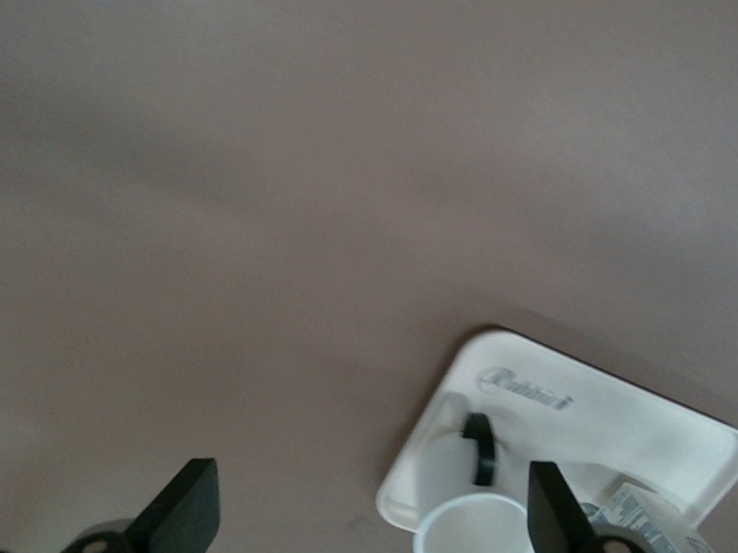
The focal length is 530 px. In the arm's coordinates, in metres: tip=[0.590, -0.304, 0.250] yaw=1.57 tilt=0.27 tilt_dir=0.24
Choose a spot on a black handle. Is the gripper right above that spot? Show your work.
Black handle: at (478, 427)
Spot straight below the gripper: (369, 256)
Offset right in the image ≈ 0.079 m
Offset up in the image ≈ -0.131 m
Image right, in the arm's axes = (cos(yaw), sin(yaw)) = (cos(1.57), sin(1.57)) = (0.001, 1.000)
Image up, in the arm's axes = (-sin(yaw), cos(yaw)) = (-1.000, 0.001)
Move = offset right · image right + offset up · image up = 0.079 · (0.001, 1.000) + (-0.131) · (-1.000, 0.001) = (0.131, 0.079) m
New position = tip + move = (0.590, -0.304) + (0.131, 0.079) = (0.721, -0.225) m
Length of the move = √(0.131² + 0.079²) = 0.153 m
Lined up (within 0.02 m)? 0.153 ≥ 0.02, so no
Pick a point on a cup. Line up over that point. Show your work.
Cup: at (472, 542)
Spot straight below the gripper: (369, 256)
Offset right in the image ≈ 0.075 m
Offset up in the image ≈ -0.236 m
Image right, in the arm's axes = (cos(yaw), sin(yaw)) = (cos(1.57), sin(1.57)) = (0.001, 1.000)
Image up, in the arm's axes = (-sin(yaw), cos(yaw)) = (-1.000, 0.001)
Move = offset right · image right + offset up · image up = 0.075 · (0.001, 1.000) + (-0.236) · (-1.000, 0.001) = (0.236, 0.075) m
New position = tip + move = (0.590, -0.304) + (0.236, 0.075) = (0.826, -0.229) m
Length of the move = √(0.236² + 0.075²) = 0.248 m
Already lined up (within 0.02 m)? 0.248 ≥ 0.02, so no
